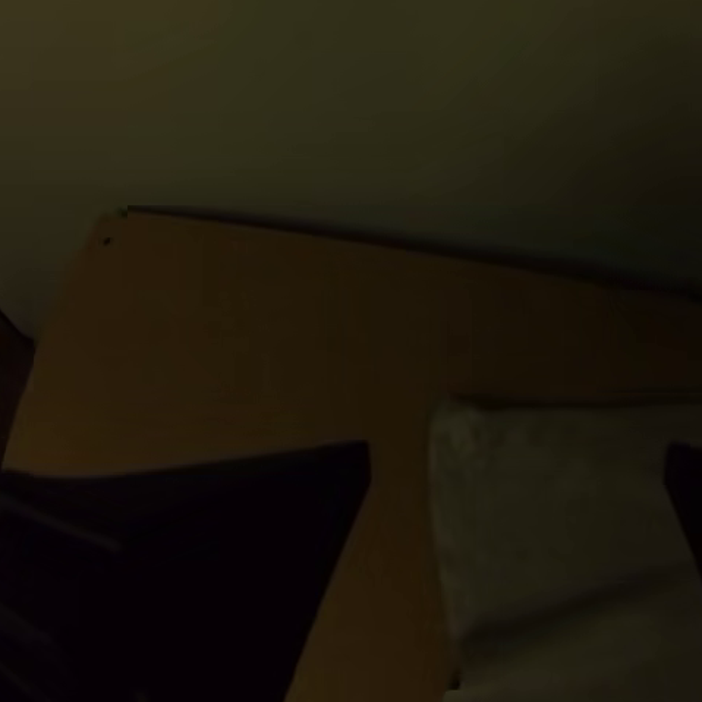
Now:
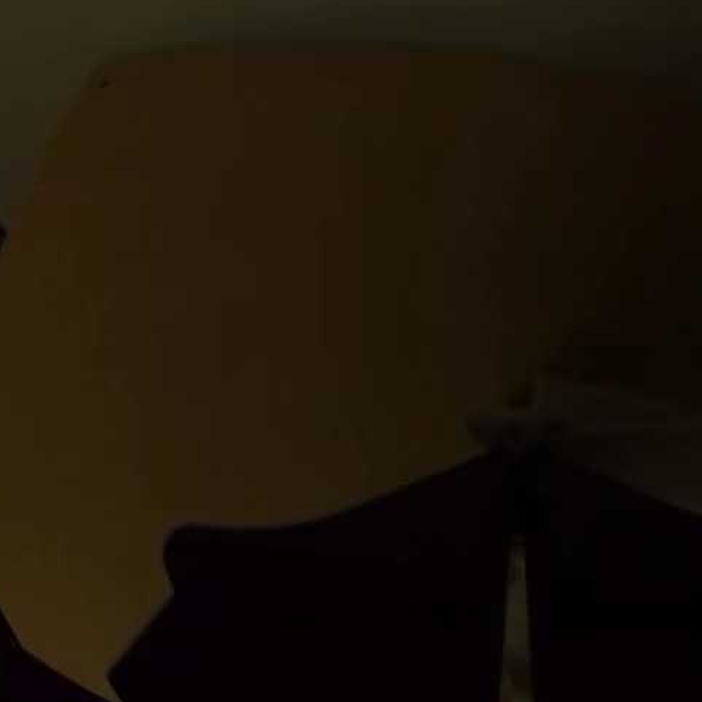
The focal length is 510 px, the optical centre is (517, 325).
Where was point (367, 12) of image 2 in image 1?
[340, 205]
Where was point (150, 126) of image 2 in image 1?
[153, 299]
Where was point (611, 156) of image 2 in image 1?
[544, 359]
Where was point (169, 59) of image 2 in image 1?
[166, 225]
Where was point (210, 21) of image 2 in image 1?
[202, 192]
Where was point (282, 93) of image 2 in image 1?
[267, 285]
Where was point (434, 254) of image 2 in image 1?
[392, 453]
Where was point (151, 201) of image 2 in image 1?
[160, 377]
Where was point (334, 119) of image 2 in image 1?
[312, 319]
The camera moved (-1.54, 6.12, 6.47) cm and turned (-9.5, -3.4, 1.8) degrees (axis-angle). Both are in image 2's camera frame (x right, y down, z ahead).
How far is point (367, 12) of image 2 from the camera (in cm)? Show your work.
Match in image 1: (340, 205)
Lens distortion: too large to triangulate
Depth by eye ≈ 27.0 cm
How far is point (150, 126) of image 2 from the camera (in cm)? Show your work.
Match in image 1: (153, 299)
Lens distortion: too large to triangulate
Depth by eye ≈ 22.7 cm
